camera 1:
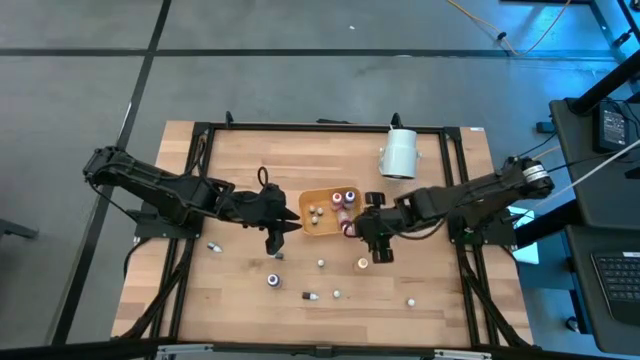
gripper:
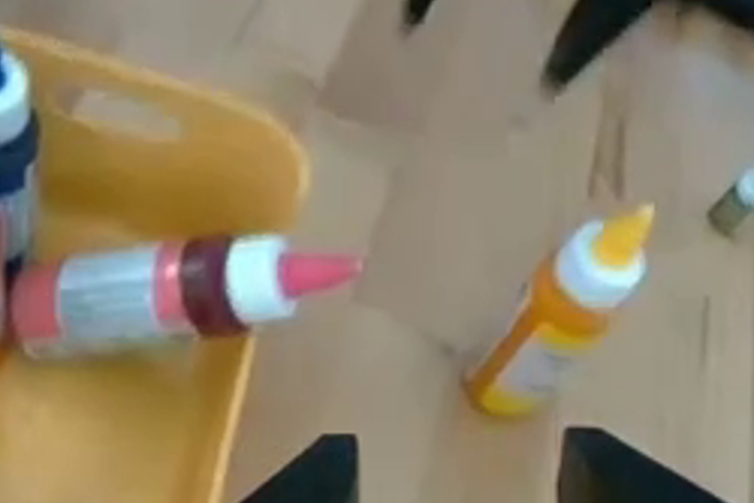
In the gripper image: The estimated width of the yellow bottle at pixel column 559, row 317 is 32 mm.
